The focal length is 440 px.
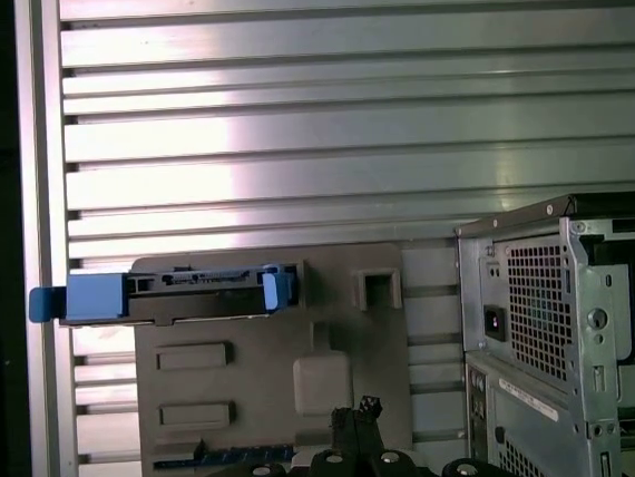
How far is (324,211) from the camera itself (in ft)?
1.201

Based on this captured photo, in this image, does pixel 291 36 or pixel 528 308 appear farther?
pixel 291 36

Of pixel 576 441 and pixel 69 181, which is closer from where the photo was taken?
pixel 576 441

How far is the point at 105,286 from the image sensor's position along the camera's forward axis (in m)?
0.204

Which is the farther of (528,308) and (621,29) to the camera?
(621,29)

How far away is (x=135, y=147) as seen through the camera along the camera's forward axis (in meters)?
0.370

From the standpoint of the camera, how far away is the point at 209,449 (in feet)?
1.132

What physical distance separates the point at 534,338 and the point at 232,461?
0.231 meters

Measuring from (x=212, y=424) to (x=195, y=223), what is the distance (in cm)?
15.9

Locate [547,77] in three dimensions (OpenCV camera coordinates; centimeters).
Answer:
(19.6, -13.7, 37.3)

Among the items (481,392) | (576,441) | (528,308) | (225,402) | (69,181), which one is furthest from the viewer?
(69,181)

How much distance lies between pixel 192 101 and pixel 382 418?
30.3cm

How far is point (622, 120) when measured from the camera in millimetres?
371

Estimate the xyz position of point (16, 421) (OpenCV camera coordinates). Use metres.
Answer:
(-0.784, 0.477, 1.135)

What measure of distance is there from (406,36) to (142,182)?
25.3 cm

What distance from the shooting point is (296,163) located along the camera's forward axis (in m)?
0.369

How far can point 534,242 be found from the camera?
25.8cm

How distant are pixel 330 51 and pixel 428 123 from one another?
0.102m

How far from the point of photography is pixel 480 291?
345mm

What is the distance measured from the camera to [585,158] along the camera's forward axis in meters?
0.368

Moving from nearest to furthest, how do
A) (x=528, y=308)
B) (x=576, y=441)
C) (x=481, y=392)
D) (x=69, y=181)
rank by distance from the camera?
(x=576, y=441) < (x=528, y=308) < (x=481, y=392) < (x=69, y=181)

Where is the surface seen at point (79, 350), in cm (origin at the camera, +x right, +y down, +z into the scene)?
(-19.4, 9.2, 35.9)

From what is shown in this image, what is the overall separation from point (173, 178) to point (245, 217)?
0.224 feet
